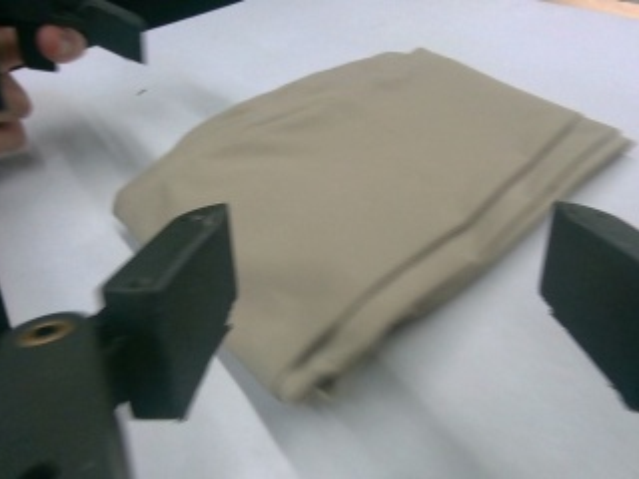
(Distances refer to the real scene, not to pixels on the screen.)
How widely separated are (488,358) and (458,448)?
0.117 ft

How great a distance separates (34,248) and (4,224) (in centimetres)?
3.8

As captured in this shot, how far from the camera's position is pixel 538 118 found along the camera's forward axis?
9.92 inches

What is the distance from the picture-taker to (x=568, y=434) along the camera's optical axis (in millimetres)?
134

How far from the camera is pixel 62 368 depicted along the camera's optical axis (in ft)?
0.20

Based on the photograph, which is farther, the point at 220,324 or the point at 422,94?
the point at 422,94

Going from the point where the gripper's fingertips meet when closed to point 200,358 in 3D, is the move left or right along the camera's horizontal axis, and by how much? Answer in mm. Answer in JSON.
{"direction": "left", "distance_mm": 42}

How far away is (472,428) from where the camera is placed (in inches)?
5.58

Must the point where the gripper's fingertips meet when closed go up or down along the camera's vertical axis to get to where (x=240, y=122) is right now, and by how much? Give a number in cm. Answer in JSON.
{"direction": "up", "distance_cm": 8.0}

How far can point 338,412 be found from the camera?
0.15 meters

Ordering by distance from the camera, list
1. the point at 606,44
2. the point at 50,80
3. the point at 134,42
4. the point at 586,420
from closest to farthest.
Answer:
the point at 586,420, the point at 134,42, the point at 606,44, the point at 50,80

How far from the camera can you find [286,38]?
0.42 m

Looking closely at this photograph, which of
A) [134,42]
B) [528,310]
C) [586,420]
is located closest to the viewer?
[586,420]

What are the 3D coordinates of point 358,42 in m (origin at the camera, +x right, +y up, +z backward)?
(0.036, 0.178, -0.389)

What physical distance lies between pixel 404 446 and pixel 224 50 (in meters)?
0.39

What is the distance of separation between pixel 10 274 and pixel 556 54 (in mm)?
390

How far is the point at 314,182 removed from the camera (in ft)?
0.75

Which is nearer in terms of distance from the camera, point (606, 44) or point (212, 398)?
point (212, 398)

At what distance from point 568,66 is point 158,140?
0.990 ft

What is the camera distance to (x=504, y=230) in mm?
197

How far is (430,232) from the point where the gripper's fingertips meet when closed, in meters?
0.09

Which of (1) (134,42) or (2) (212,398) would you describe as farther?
(1) (134,42)

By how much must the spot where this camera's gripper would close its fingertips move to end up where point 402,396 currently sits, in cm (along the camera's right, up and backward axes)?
(1.1, -5.0, -4.4)

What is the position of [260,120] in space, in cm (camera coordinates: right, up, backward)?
(-3.6, 7.4, -27.6)

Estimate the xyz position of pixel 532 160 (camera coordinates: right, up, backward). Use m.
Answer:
(0.116, 0.043, -0.226)

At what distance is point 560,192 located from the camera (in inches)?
8.18

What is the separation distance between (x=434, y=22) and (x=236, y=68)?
0.19 metres
